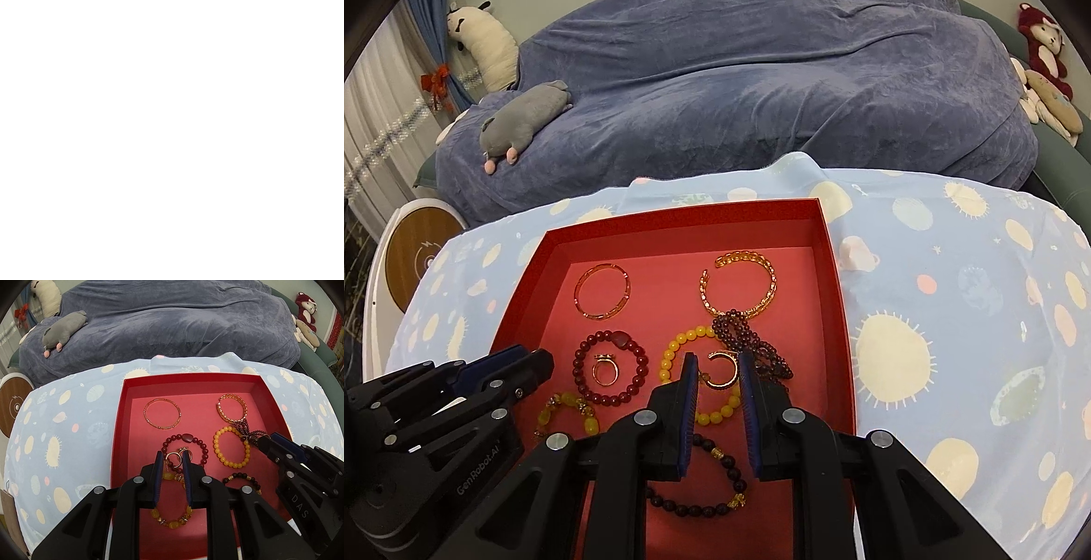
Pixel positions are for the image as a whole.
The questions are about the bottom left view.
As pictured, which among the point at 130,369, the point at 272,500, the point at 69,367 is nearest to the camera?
the point at 272,500

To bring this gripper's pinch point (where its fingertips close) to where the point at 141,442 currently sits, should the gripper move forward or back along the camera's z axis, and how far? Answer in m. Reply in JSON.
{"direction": "forward", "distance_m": 0.059}

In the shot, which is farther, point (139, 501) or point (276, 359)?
point (276, 359)

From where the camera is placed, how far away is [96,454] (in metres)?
0.178

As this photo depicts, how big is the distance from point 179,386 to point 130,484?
177mm

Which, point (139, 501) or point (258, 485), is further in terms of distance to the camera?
point (258, 485)

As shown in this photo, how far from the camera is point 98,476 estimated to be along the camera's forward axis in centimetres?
16.1

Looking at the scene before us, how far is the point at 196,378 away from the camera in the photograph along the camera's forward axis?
7.99 inches

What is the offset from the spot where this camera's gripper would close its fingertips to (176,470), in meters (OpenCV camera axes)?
(0.006, 0.033, 0.035)

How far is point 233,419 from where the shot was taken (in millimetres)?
205

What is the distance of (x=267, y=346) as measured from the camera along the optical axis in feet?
1.961

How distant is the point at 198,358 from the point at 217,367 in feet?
0.177

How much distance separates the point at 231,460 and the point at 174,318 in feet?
2.391

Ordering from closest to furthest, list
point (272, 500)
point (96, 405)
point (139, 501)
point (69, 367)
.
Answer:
point (139, 501) < point (272, 500) < point (96, 405) < point (69, 367)

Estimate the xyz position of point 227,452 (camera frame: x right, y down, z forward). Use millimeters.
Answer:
(81, 48, 179)

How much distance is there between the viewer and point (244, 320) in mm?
593

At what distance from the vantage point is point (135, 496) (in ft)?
0.206

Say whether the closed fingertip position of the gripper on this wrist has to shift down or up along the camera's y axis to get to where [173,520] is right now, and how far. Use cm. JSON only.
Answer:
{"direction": "down", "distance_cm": 9.2}

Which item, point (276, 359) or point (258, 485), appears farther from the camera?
point (276, 359)

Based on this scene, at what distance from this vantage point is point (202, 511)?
137 millimetres

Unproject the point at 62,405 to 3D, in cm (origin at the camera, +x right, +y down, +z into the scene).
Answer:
(-26.1, -3.3, 23.2)

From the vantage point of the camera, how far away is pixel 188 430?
0.198m

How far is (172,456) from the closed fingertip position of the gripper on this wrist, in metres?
0.050

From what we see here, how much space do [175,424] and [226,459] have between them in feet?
0.301

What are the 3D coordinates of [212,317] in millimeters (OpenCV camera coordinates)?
(249, -629, 607)

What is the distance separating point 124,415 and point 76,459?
118 millimetres

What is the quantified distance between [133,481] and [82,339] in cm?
87.0
